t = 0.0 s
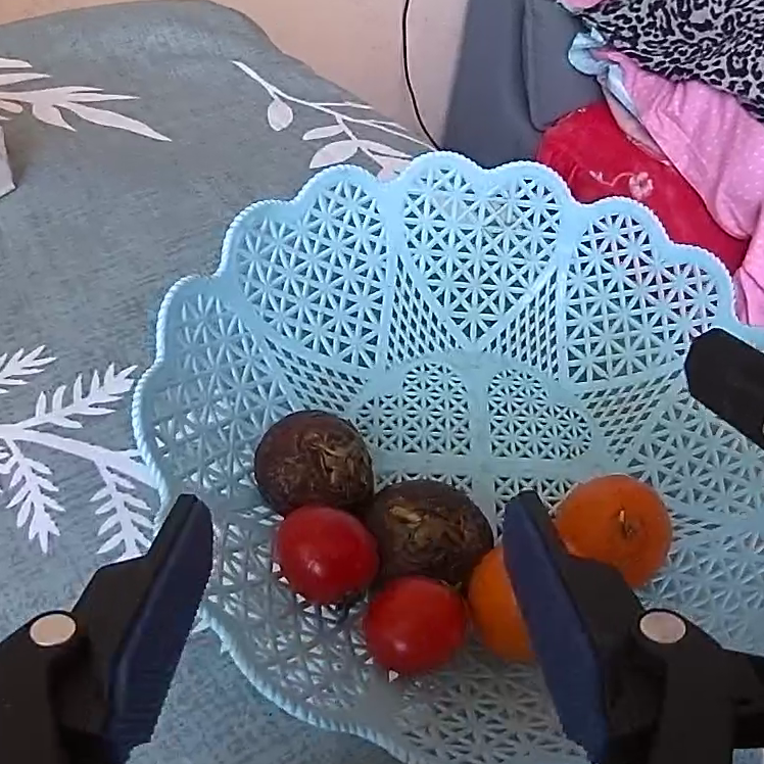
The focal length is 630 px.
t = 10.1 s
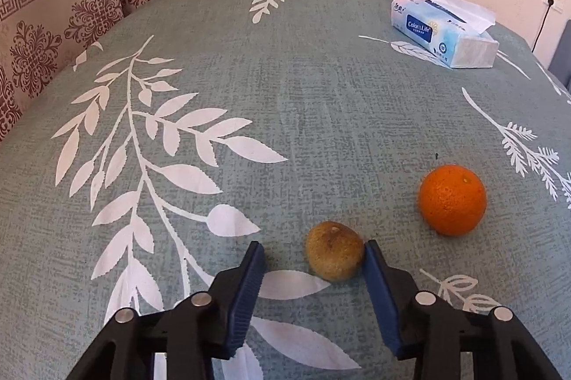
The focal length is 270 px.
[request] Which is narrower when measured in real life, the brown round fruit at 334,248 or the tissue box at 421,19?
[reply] brown round fruit
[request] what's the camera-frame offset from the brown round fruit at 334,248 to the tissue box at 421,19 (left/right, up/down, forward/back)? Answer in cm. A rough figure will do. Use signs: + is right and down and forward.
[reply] [12, -22, 15]
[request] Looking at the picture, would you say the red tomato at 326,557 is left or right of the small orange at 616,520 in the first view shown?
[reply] left
